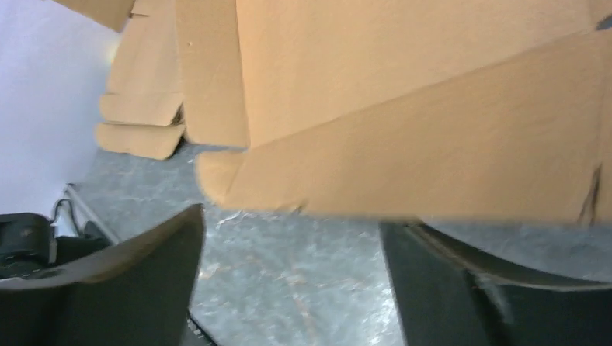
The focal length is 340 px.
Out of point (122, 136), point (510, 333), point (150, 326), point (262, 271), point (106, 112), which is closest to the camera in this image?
point (510, 333)

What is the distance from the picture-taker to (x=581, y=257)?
194mm

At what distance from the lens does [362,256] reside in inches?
10.74

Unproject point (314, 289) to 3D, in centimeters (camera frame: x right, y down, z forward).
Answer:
(0.7, 10.1, 29.0)

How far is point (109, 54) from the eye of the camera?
749 millimetres

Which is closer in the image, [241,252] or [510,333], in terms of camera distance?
[510,333]

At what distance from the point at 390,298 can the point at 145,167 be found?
0.450 metres

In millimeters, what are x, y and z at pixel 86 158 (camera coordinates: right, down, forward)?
(-512, -33, 763)

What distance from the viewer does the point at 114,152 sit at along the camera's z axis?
0.638 meters

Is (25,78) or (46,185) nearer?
(25,78)

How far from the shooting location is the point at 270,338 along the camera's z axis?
30.3 centimetres

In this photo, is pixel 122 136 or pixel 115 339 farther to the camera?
pixel 122 136

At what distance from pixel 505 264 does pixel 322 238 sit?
0.733ft

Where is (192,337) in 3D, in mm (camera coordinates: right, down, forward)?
(-125, 180, 362)

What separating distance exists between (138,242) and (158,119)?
475mm

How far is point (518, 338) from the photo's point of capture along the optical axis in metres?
0.062

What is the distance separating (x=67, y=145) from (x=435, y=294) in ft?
2.807

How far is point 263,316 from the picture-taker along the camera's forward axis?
0.315 metres

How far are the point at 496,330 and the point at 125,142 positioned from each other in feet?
2.170

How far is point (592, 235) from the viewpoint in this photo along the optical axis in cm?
19.4

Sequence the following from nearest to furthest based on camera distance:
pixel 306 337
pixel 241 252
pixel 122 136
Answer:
pixel 306 337, pixel 241 252, pixel 122 136

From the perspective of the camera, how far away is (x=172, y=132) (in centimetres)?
49.6

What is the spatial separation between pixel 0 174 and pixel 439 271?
86.1 centimetres
